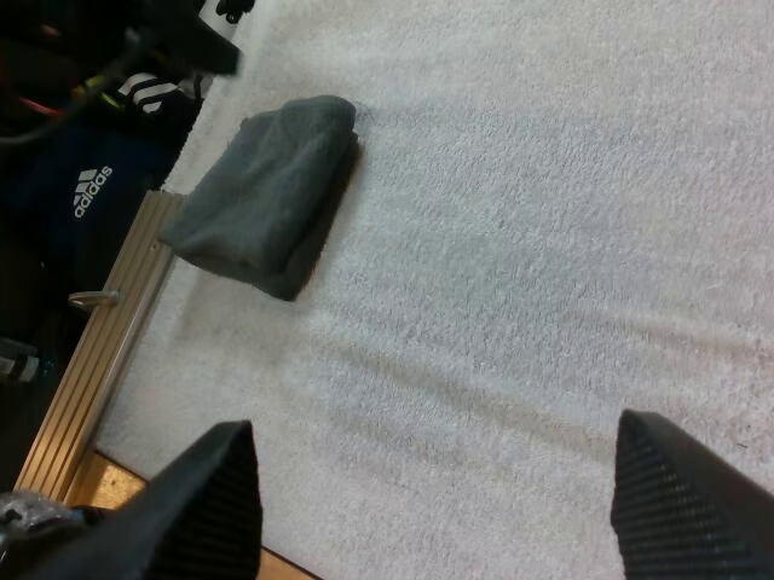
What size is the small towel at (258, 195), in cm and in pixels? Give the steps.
Actual size ≈ 15.1 cm
Endpoints: (227, 275), (297, 100)
Size in the image = √((297 − 227)² + (275 − 100)²) = 188 px
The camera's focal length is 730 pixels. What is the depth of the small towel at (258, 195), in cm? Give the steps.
Depth = focal length × actual size / size in the image = 730 × 15.1 / 188 = 58.6 cm
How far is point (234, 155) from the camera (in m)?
0.624
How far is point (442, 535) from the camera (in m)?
0.424
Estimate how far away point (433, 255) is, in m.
0.505
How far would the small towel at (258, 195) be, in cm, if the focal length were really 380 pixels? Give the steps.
Depth = focal length × actual size / size in the image = 380 × 15.1 / 188 = 30.5 cm
